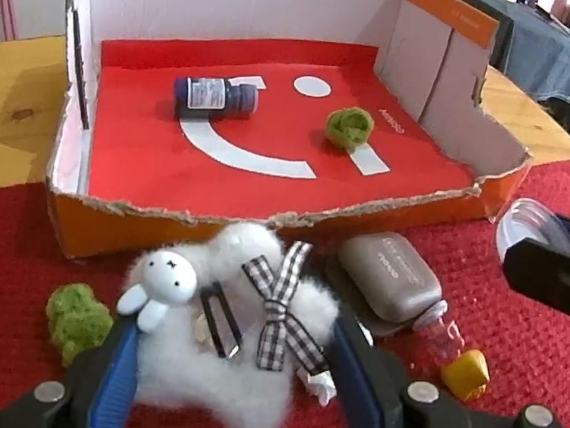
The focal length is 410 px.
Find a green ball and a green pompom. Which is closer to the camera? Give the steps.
Green ball: pixel (347, 127), depth ≈ 26.0 cm
Green pompom: pixel (77, 325), depth ≈ 14.0 cm
Depths: 14.0 < 26.0
Answer: green pompom
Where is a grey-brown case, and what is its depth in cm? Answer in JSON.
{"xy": [390, 278], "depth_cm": 17.3}
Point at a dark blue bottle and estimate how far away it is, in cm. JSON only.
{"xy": [215, 97], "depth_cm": 27.1}
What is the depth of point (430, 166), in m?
0.266
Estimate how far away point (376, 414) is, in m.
0.072
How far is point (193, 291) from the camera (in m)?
0.108
